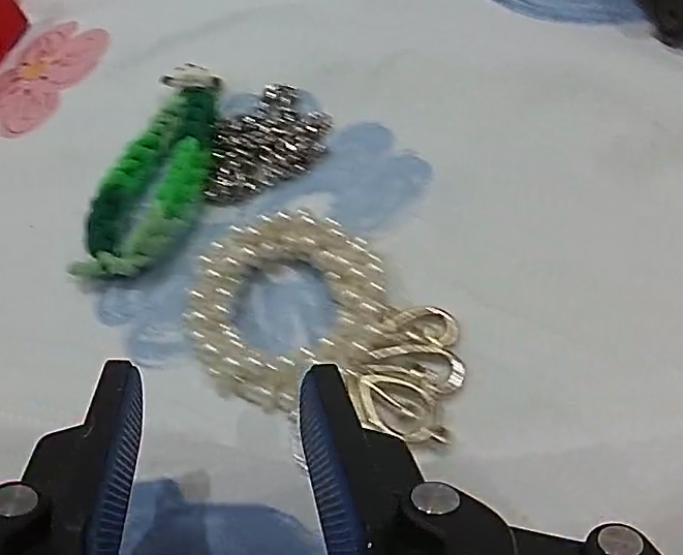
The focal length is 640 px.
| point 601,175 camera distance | 175 mm |
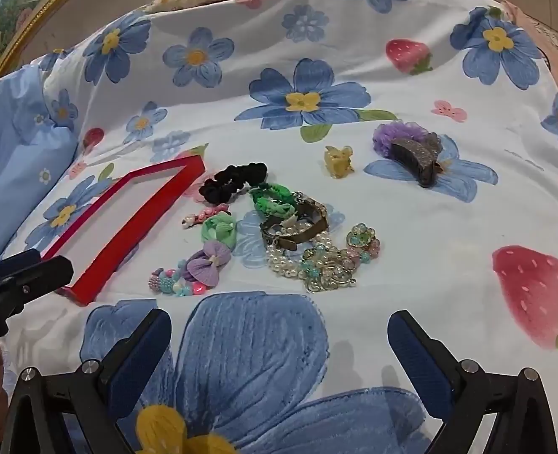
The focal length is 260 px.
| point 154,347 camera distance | 87 mm |
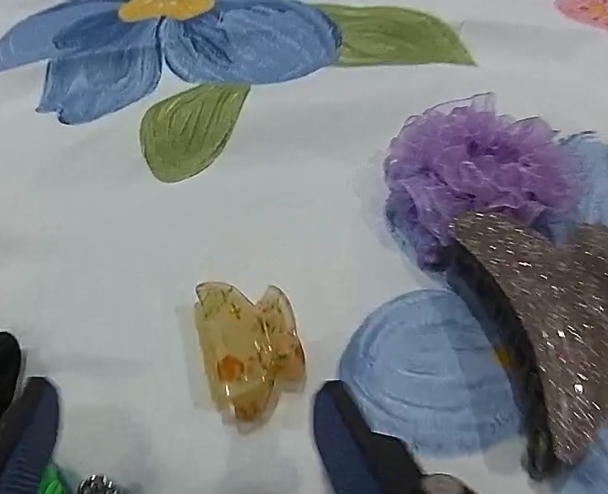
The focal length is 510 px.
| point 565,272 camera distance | 150 mm |
